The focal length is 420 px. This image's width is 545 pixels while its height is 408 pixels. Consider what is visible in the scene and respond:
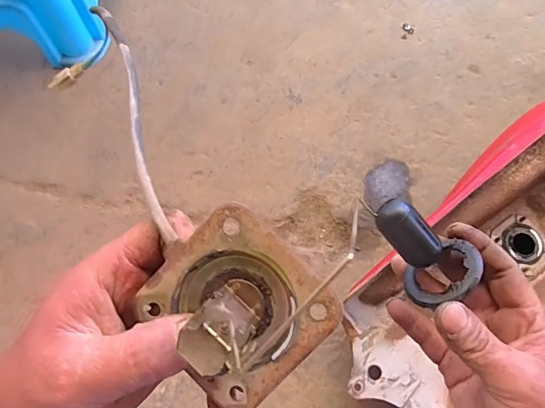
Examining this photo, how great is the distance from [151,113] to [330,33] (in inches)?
17.15

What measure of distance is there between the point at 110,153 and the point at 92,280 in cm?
65.7

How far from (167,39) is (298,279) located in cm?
87.0

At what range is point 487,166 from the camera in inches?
21.89

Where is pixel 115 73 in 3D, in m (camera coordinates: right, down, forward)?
(-0.325, -0.273, 0.871)

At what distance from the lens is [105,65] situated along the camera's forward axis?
88.4 centimetres

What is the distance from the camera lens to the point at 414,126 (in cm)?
80.5

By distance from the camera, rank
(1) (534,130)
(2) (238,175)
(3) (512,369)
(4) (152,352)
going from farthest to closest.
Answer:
(2) (238,175) > (1) (534,130) > (3) (512,369) > (4) (152,352)

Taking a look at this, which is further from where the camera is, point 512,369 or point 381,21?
point 381,21

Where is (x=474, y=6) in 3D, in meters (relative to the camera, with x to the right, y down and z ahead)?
(0.489, -0.479, 0.948)

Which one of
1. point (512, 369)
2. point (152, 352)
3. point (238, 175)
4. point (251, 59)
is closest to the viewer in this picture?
point (152, 352)

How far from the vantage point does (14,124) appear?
86.7cm

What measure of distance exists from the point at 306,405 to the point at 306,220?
28.8 centimetres

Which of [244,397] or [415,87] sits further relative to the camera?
[415,87]

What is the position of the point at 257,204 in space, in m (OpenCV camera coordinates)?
(-0.027, 0.000, 0.758)

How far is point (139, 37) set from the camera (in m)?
0.92

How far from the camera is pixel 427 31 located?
2.970 ft

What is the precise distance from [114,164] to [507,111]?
0.78 meters

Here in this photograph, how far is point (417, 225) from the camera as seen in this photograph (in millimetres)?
254

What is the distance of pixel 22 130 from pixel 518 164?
893 millimetres

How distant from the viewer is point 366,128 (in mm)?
802

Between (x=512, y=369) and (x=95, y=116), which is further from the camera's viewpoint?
(x=95, y=116)

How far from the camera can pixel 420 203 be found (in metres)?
0.74
